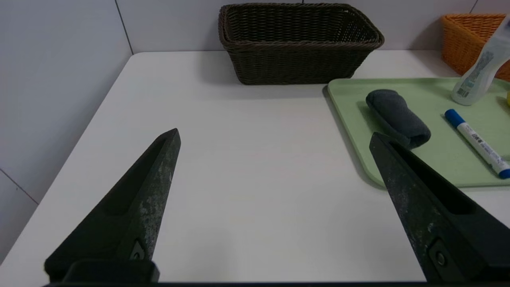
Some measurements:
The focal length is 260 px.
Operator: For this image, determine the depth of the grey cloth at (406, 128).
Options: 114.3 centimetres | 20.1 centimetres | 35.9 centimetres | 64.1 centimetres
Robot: 35.9 centimetres
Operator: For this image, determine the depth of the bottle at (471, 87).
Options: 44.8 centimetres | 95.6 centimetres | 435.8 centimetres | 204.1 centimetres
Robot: 44.8 centimetres
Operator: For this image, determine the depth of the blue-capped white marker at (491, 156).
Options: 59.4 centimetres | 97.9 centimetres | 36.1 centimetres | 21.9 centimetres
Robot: 36.1 centimetres
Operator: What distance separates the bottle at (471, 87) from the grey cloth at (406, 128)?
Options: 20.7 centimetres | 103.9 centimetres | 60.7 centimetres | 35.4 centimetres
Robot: 20.7 centimetres
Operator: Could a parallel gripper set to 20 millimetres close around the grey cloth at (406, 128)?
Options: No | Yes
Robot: No
